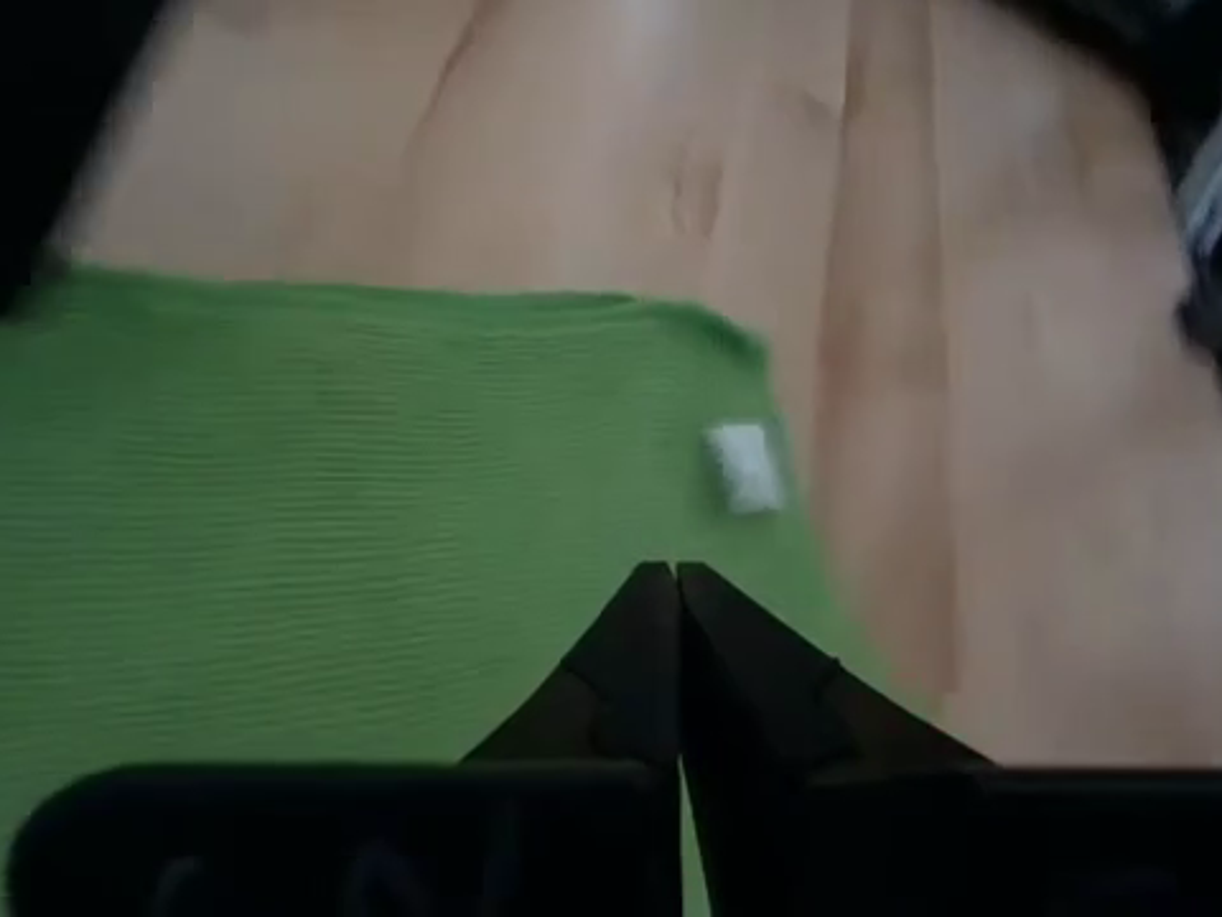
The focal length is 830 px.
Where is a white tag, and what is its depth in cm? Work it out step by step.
Pixel: (742, 464)
Edges: (731, 423), (760, 513)
Size in pixels = √((760 - 731)² + (513 - 423)²) = 95 px
True size ≈ 2.5 cm
Depth = focal length × true size / size in pixels = 830 × 2.5 / 95 = 21.8 cm
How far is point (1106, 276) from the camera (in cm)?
33.7
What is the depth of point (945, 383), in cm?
26.8
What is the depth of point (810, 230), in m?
0.274
